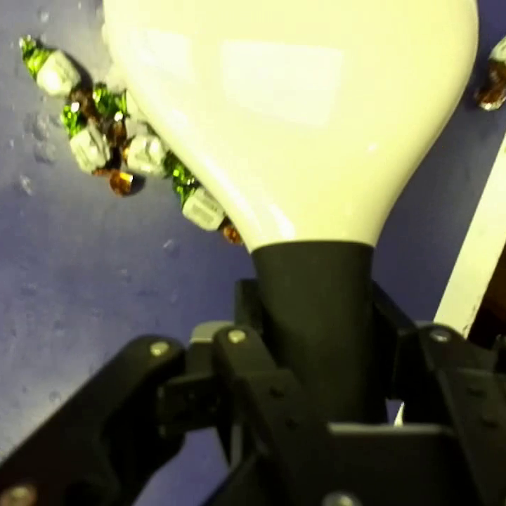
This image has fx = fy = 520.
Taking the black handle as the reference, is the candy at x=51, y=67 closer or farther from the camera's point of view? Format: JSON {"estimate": "farther"}
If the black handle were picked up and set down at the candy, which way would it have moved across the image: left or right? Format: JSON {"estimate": "left"}
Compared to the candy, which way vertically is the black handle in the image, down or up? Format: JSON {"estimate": "down"}
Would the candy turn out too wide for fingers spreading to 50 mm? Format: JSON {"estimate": false}
